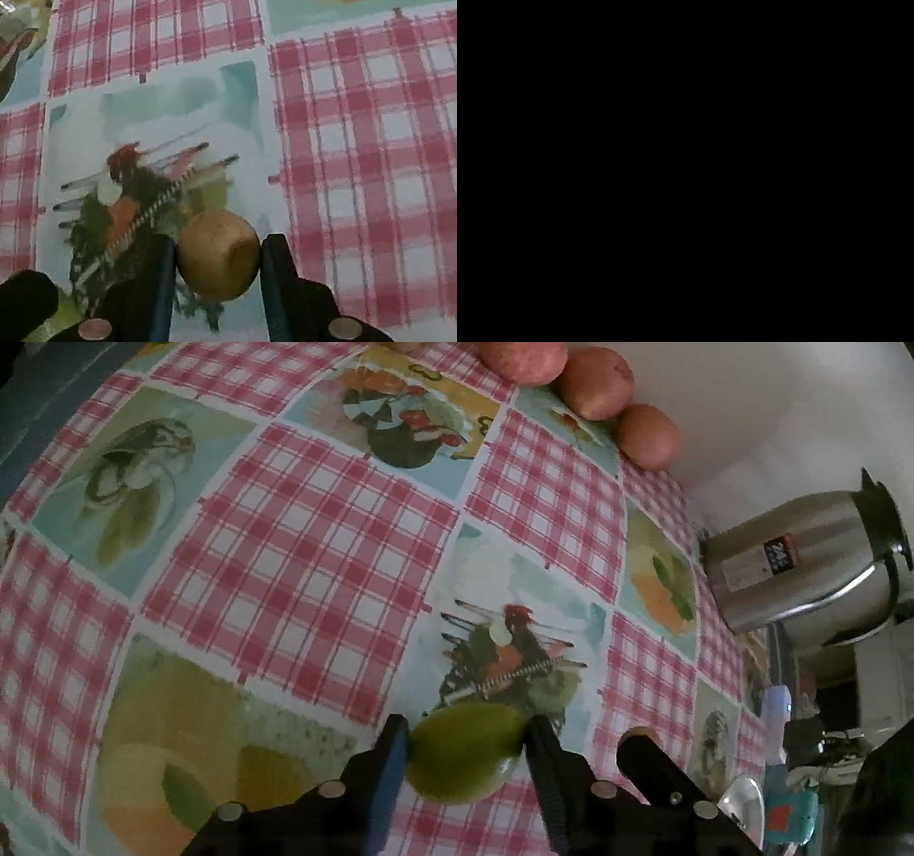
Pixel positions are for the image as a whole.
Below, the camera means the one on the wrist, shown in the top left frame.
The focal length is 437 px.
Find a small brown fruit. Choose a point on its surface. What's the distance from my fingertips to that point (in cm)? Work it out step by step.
Where the fingertips would meet: pixel (216, 255), depth ≈ 12.9 cm
Small brown fruit: pixel (219, 262), depth ≈ 11.0 cm
Ahead = object depth − fingertip depth = 11.0 − 12.9 = -1.9 cm
Right of the fingertips ≈ 0.1 cm
Down from the fingertips ≈ -0.3 cm
Distance = √(ahead² + right² + down²) = √((-1.9)² + 0.1² + (-0.3)²) = 1.9 cm
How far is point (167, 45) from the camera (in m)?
0.209
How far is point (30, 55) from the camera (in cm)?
24.6
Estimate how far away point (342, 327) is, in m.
0.074
